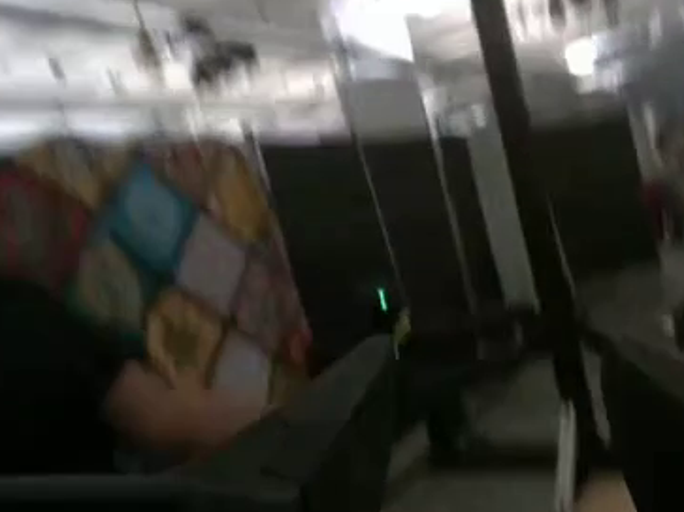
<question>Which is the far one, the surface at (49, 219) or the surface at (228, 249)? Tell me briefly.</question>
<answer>The more distant is the surface at (228, 249).</answer>
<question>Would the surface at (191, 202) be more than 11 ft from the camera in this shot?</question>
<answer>no</answer>
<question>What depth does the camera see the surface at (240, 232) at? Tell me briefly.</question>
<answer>8.8 ft.</answer>
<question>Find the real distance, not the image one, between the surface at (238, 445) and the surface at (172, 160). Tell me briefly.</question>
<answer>Best guess: 8.2 ft.</answer>
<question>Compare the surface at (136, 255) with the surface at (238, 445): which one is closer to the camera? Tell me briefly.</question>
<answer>The surface at (238, 445) is closer.</answer>
